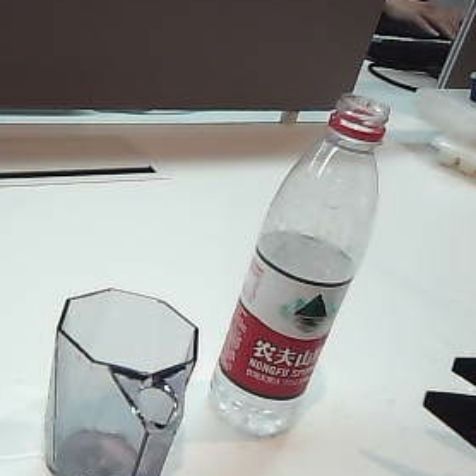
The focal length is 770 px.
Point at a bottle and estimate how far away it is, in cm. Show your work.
Pixel: (314, 237)
Edges: (245, 430), (363, 98)
Apparent span = sqrt((363 - 245)^2 + (430 - 98)^2) = 352 px
Physical span: about 22.9 cm
Depth = focal length * physical span / apparent span = 770 * 22.9 / 352 = 50.1 cm
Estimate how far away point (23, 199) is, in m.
0.77
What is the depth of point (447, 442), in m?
0.58
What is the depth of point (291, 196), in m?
0.47
